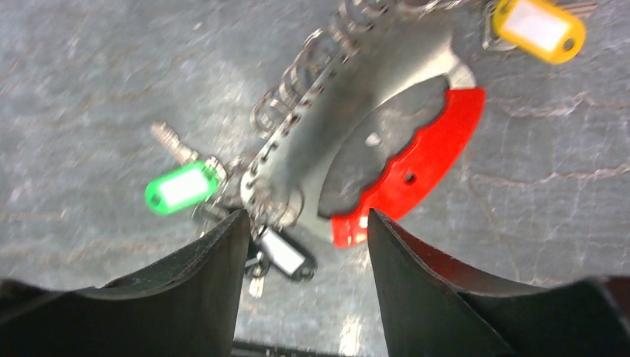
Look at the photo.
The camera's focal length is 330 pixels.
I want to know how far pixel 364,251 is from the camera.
0.207 m.
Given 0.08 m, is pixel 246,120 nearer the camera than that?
Nope.
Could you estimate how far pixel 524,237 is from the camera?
0.200 m.
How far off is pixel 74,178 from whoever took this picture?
0.204 m.
